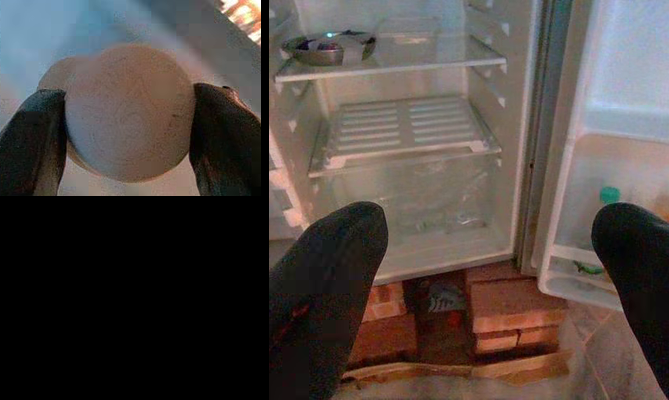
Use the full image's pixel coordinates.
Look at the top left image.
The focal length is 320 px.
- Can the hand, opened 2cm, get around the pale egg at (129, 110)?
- no
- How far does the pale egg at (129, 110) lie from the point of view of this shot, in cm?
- 8cm.
